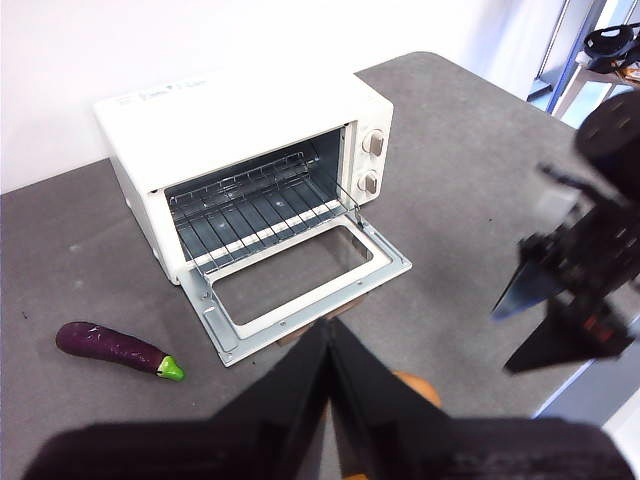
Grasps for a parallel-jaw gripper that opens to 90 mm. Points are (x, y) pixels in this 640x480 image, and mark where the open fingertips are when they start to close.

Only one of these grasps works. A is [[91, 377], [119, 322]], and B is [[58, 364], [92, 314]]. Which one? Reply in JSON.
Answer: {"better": "A", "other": "off_balance"}

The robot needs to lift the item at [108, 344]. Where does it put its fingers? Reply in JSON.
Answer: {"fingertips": [[106, 380], [140, 330]]}

